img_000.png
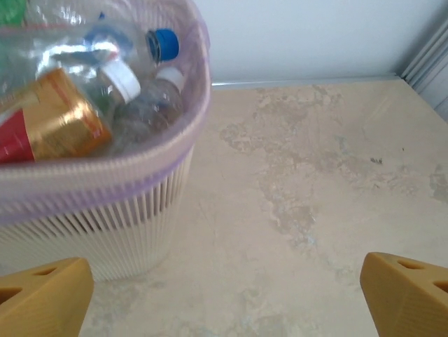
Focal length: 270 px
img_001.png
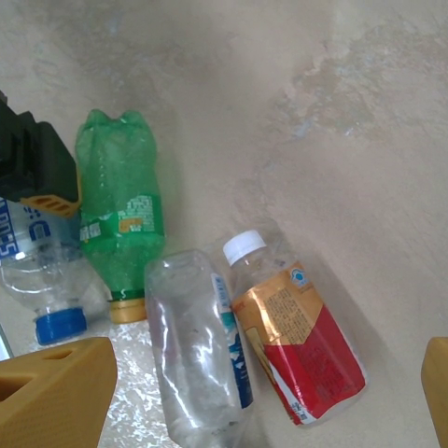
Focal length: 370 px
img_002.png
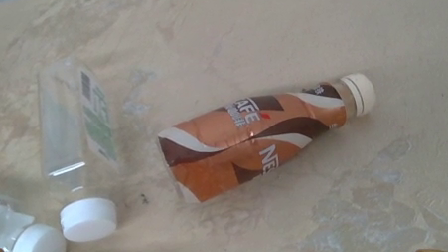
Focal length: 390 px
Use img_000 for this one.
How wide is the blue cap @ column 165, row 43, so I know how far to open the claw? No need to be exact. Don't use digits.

three centimetres

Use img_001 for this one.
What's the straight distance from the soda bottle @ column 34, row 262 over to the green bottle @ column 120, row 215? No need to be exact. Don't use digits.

seven centimetres

